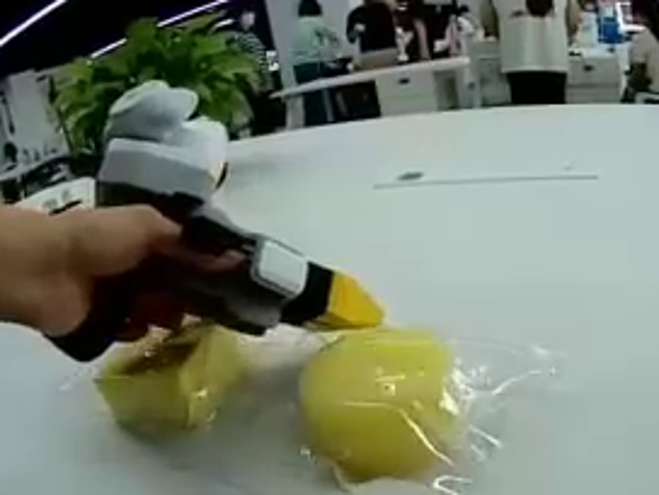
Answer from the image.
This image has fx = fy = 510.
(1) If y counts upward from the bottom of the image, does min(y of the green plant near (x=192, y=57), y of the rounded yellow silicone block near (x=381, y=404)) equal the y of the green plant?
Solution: No.
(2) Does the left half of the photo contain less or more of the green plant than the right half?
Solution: More.
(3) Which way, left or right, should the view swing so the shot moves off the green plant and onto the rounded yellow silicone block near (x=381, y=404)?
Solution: Right.
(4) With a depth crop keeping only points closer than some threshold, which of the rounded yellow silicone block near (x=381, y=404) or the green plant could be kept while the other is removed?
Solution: The rounded yellow silicone block.
